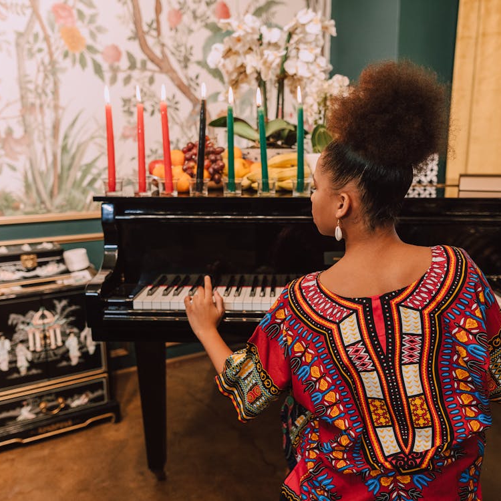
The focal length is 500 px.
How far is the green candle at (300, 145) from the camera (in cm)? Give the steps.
Endpoints: (300, 86), (300, 193)
Real size ~ 35.5 cm
Apparent size = 193 - 86 = 107 px
Distance from the camera = focal length * real size / apparent size = 500 * 35.5 / 107 = 165.9 cm
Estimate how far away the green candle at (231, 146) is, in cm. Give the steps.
Endpoints: (231, 88), (231, 192)
Real size ~ 34.7 cm
Apparent size = 192 - 88 = 104 px
Distance from the camera = focal length * real size / apparent size = 500 * 34.7 / 104 = 166.8 cm
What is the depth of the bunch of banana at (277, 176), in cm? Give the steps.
Endpoints: (241, 181), (312, 181)
Real size ~ 25.7 cm
Apparent size = 312 - 241 = 71 px
Distance from the camera = focal length * real size / apparent size = 500 * 25.7 / 71 = 181.0 cm
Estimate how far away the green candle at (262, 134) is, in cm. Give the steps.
Endpoints: (259, 88), (264, 193)
Real size ~ 35.8 cm
Apparent size = sqrt((264 - 259)**2 + (193 - 88)**2) = 105 px
Distance from the camera = focal length * real size / apparent size = 500 * 35.8 / 105 = 170.5 cm
